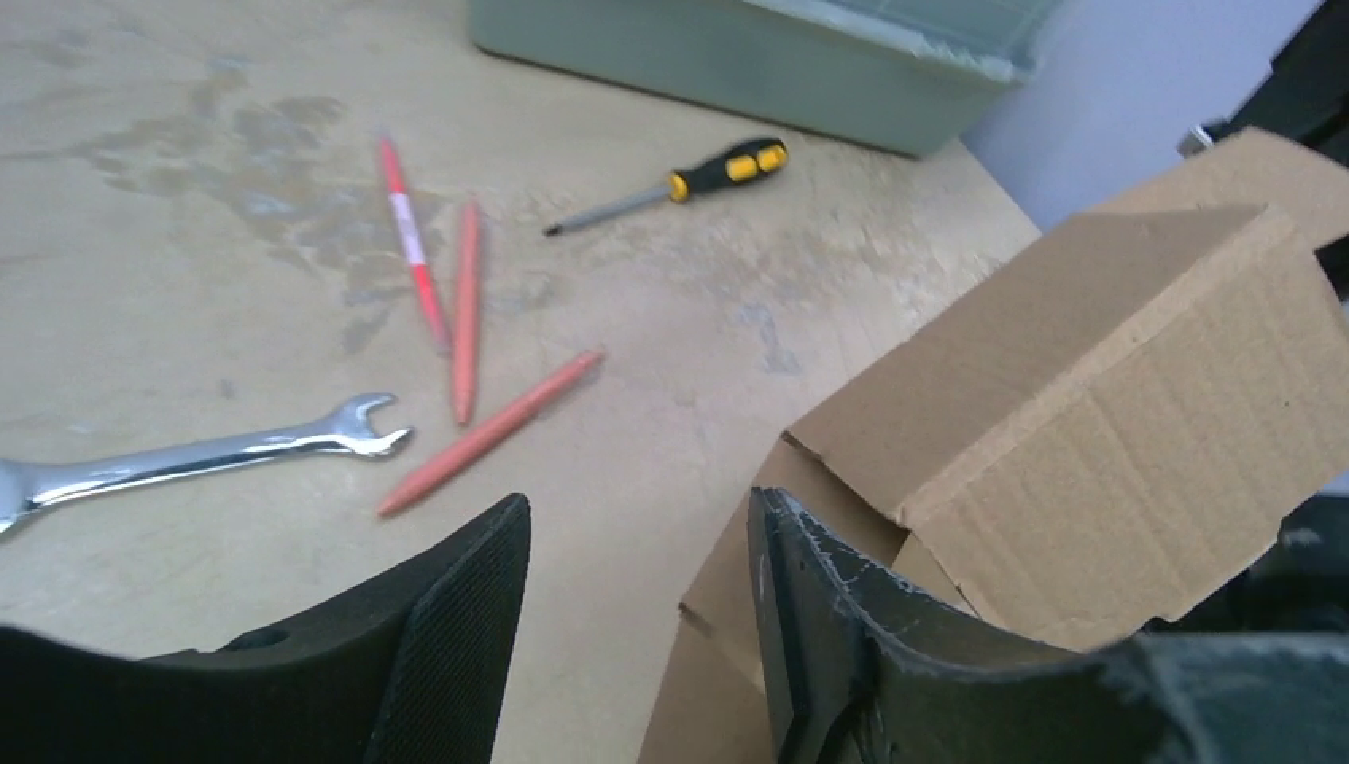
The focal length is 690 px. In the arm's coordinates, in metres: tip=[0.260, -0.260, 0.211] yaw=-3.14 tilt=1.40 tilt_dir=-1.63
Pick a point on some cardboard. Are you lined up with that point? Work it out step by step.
Cardboard: at (1084, 444)
Where the gripper would land if it went straight down: (511, 656)
Gap right in the picture ≈ 0.060 m
Gap up in the picture ≈ -0.004 m
Picture right, in the arm's axes = (cos(yaw), sin(yaw)) = (cos(-3.14), sin(-3.14)) = (-1.000, -0.002)
Picture up, in the arm's axes = (-sin(yaw), cos(yaw)) = (0.002, -1.000)
Move = gap right × picture right + gap up × picture up = 0.060 × (-1.000, -0.002) + (-0.004) × (0.002, -1.000) = (-0.060, 0.004) m
Target = tip + move = (0.260, -0.260) + (-0.060, 0.004) = (0.200, -0.256) m
Distance to move = √((-0.060)² + 0.004²) = 0.060 m
Lined up (within 0.02 m)? 0.060 ≥ 0.02, so no
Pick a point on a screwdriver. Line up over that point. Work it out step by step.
Screwdriver: at (751, 159)
Where the gripper would land if it went straight down: (511, 656)
Gap right in the picture ≈ 0.117 m
Gap up in the picture ≈ 0.329 m
Picture right, in the arm's axes = (cos(yaw), sin(yaw)) = (cos(-3.14), sin(-3.14)) = (-1.000, -0.002)
Picture up, in the arm's axes = (-sin(yaw), cos(yaw)) = (0.002, -1.000)
Move = gap right × picture right + gap up × picture up = 0.117 × (-1.000, -0.002) + 0.329 × (0.002, -1.000) = (-0.116, -0.329) m
Target = tip + move = (0.260, -0.260) + (-0.116, -0.329) = (0.144, -0.589) m
Distance to move = √((-0.116)² + (-0.329)²) = 0.349 m
Lined up before the move (within 0.02 m)? 0.349 ≥ 0.02, so no
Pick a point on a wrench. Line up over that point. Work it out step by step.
Wrench: at (40, 486)
Where the gripper would land if it went straight down: (511, 656)
Gap right in the picture ≈ -0.191 m
Gap up in the picture ≈ 0.048 m
Picture right, in the arm's axes = (cos(yaw), sin(yaw)) = (cos(-3.14), sin(-3.14)) = (-1.000, -0.002)
Picture up, in the arm's axes = (-sin(yaw), cos(yaw)) = (0.002, -1.000)
Move = gap right × picture right + gap up × picture up = -0.191 × (-1.000, -0.002) + 0.048 × (0.002, -1.000) = (0.191, -0.048) m
Target = tip + move = (0.260, -0.260) + (0.191, -0.048) = (0.451, -0.308) m
Distance to move = √(0.191² + (-0.048)²) = 0.197 m
Lined up before the move (within 0.02 m)? 0.197 ≥ 0.02, so no
